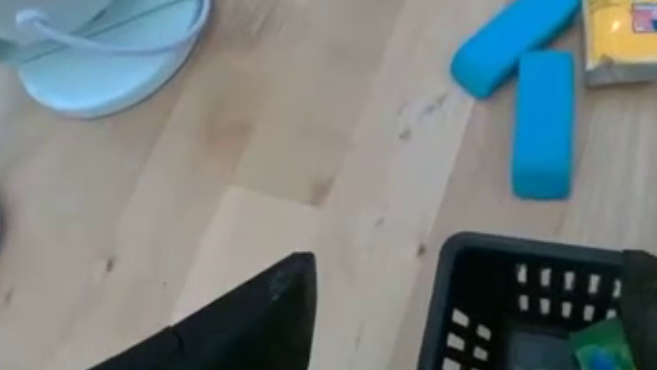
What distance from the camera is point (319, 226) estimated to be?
0.816 ft

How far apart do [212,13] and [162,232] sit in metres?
0.119

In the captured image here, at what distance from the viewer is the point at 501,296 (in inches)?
7.51

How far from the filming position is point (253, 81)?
290mm

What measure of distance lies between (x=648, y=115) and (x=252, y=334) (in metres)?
0.199

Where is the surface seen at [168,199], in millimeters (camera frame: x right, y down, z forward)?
(-72, 6, 281)

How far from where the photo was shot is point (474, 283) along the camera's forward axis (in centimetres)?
17.6

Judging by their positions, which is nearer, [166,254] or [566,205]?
[566,205]

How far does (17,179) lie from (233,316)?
0.277 m

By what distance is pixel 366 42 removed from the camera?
27.6cm

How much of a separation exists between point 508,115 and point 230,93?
0.134m

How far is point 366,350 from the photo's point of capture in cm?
22.2

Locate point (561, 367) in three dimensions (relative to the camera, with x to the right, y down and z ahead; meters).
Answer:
(0.080, 0.063, 0.195)

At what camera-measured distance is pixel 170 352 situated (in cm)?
7.1

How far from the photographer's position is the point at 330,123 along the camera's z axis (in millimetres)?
266

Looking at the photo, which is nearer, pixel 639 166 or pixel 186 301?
pixel 639 166

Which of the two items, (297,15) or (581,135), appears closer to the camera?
(581,135)
